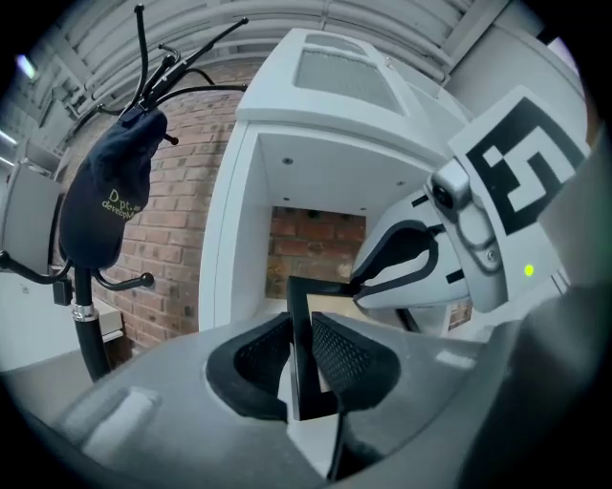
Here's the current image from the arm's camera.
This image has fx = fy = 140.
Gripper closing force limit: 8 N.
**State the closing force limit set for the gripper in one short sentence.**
The gripper's closing force limit is 8 N.

**If I'm looking through this camera, how far away is the point at (368,152)? In mm, please. Format: JSON**
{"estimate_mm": 153}

**which of the brick wall at (316,234) and the point at (404,307) does the camera see from farther away
Format: JSON**
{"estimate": "brick wall at (316,234)"}

**The point at (261,150) — depth? In mm, please. Format: JSON**
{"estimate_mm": 160}

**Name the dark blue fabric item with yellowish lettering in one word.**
Cap

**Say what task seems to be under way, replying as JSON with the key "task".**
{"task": "holding or passing a dark angular object between two grippers"}

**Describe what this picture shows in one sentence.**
A fisheye wrist view shows two grippers meeting at a dark, angular object in front of an open white cabinet, with a cap hanging on a black coat stand by a brick wall on the left.

